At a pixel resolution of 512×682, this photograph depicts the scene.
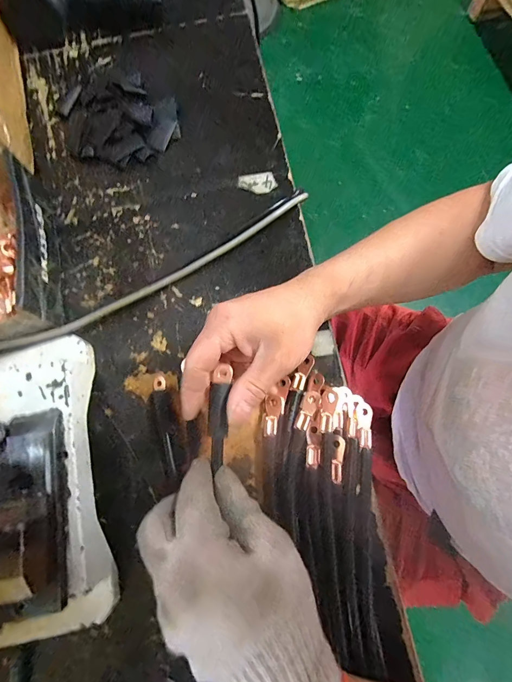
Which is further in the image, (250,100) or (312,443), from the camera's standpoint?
(250,100)

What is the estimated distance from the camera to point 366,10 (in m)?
1.401

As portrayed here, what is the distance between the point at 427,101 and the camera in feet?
4.408

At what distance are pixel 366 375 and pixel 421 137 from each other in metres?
1.396

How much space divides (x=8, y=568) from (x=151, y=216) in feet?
1.034

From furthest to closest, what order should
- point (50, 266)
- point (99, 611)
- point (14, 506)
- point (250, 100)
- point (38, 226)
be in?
point (250, 100), point (50, 266), point (38, 226), point (99, 611), point (14, 506)

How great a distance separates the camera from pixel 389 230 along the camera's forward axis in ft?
1.016

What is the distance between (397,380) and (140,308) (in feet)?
1.116

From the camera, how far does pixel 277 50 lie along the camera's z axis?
4.794 ft

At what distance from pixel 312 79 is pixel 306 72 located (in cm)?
6.0

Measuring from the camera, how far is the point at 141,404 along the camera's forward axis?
12.30 inches

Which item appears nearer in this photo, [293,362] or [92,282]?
[293,362]

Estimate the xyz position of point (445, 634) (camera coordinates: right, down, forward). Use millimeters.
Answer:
(302, 470, 531)

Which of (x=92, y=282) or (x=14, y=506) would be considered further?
(x=92, y=282)

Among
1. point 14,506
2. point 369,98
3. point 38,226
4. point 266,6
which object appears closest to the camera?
point 14,506

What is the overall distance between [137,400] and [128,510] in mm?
95

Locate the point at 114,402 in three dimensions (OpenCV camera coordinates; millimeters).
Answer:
(-133, 58, 314)

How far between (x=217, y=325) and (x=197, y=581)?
15.3 centimetres

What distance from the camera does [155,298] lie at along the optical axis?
0.335m

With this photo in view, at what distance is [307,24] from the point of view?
1543mm

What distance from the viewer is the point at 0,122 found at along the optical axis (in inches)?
12.65

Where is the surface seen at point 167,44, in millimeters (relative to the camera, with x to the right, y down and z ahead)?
(-110, -370, 414)

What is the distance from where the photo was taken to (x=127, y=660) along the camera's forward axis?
0.269 metres
